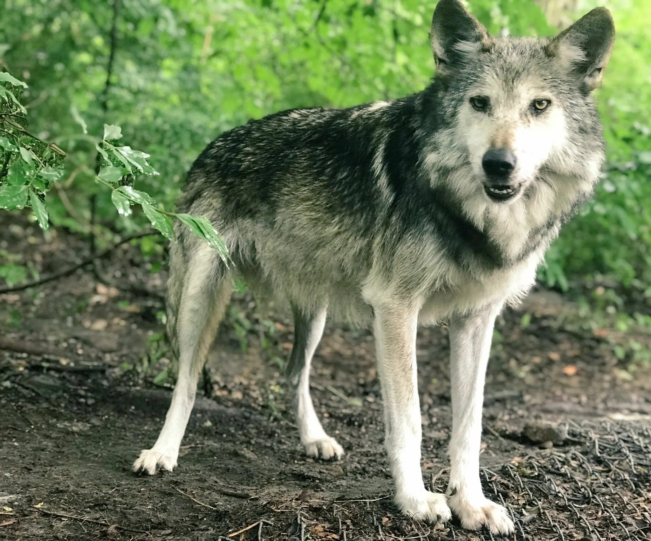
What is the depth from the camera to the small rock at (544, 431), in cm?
403.1
